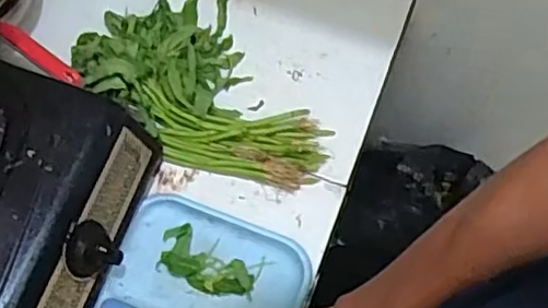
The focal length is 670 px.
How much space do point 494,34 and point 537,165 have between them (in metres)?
0.518

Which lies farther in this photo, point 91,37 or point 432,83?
point 432,83

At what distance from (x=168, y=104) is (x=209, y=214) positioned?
0.432ft

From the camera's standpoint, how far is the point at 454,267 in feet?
1.570

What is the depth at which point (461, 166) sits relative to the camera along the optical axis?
106.2cm

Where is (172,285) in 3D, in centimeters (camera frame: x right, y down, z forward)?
(-10.4, 13.5, 68.7)

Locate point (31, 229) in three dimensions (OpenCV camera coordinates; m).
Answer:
(-0.217, 0.068, 0.593)

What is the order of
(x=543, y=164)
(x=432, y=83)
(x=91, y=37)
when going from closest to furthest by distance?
(x=543, y=164) → (x=91, y=37) → (x=432, y=83)

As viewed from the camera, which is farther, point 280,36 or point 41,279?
point 280,36

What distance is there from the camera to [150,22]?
79.4 cm

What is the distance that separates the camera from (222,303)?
0.685 metres

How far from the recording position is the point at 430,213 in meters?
1.075

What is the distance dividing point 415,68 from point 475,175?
0.612 ft

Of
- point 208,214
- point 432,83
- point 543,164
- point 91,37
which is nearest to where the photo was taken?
point 543,164

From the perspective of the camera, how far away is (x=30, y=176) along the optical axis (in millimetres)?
605

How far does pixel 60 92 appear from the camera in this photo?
25.08 inches

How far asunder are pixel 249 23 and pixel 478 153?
443 millimetres

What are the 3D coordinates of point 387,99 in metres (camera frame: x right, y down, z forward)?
(0.170, -0.081, 1.022)

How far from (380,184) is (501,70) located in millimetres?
248

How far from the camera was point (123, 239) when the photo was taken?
2.273 ft

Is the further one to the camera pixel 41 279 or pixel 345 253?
pixel 345 253

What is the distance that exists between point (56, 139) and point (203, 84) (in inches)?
8.10

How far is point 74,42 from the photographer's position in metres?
0.812
